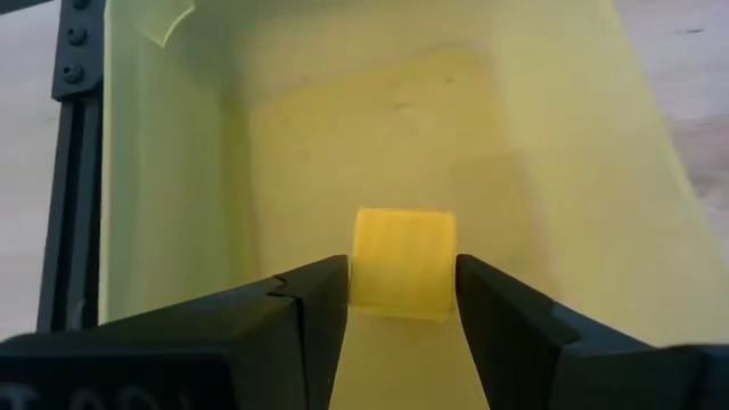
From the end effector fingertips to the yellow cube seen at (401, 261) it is 0.5 cm.
